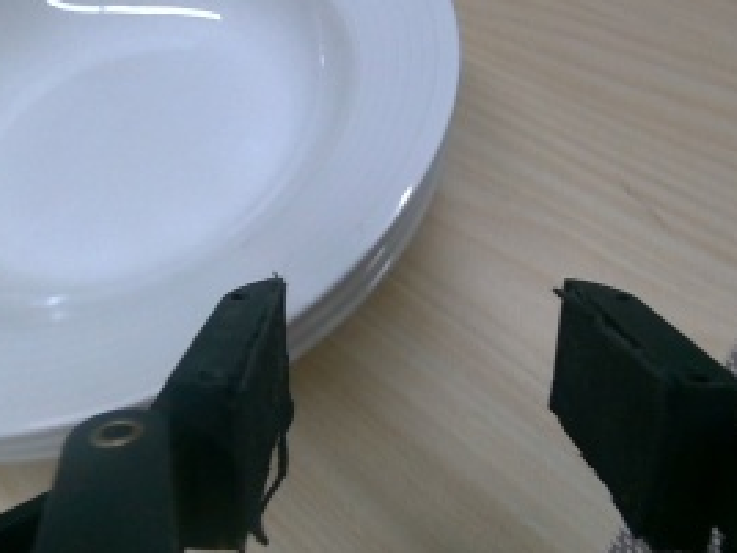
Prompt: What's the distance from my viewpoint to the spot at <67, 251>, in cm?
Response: 19 cm

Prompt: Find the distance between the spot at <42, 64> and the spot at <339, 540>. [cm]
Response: 20 cm

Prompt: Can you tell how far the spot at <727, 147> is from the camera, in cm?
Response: 21 cm

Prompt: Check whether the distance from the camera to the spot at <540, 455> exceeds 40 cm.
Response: No

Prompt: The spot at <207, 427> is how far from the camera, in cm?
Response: 7 cm

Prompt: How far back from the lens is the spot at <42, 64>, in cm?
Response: 22 cm

